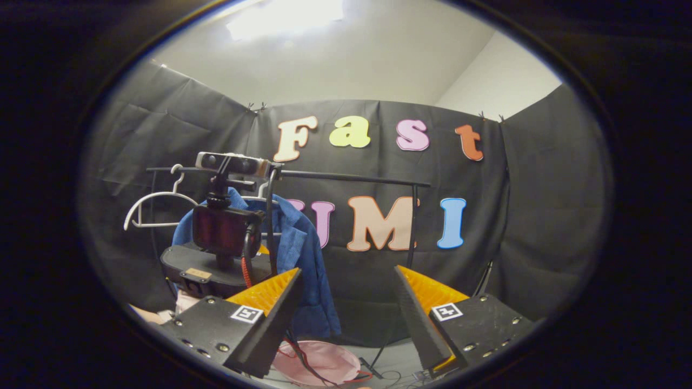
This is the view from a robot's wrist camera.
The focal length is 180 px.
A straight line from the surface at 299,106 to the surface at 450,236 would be 1364 mm long.
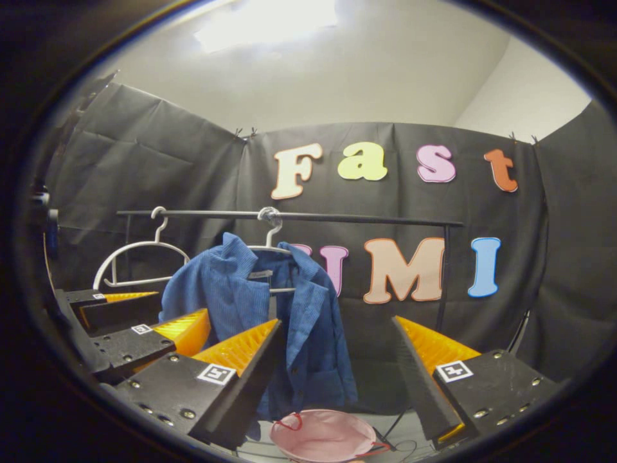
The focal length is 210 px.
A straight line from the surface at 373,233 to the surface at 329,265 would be 246 mm long.
